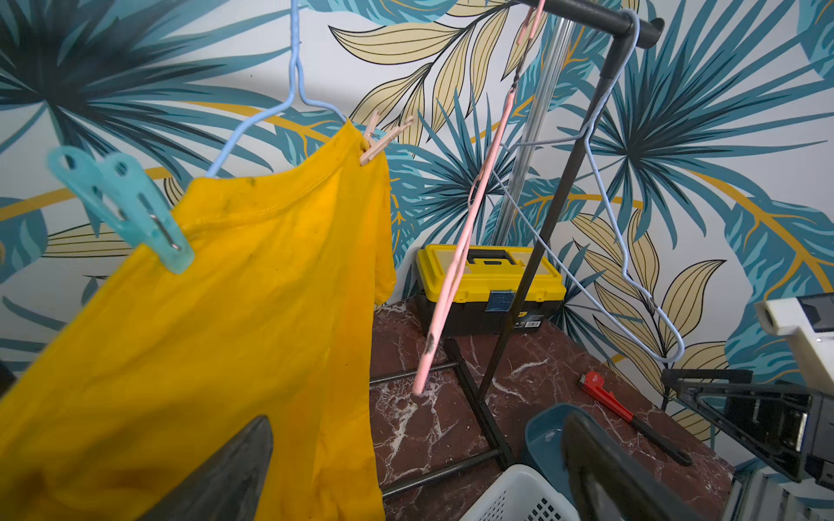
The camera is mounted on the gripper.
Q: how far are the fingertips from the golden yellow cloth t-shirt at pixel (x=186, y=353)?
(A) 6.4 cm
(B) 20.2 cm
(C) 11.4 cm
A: C
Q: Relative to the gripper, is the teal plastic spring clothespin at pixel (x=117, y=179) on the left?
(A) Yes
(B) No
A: A
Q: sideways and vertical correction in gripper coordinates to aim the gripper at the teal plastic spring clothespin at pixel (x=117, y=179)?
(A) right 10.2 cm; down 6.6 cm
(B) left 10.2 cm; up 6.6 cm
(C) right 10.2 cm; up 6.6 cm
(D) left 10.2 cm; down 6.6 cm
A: B
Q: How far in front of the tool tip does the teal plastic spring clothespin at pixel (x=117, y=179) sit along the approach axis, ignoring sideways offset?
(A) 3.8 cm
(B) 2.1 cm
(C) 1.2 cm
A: A
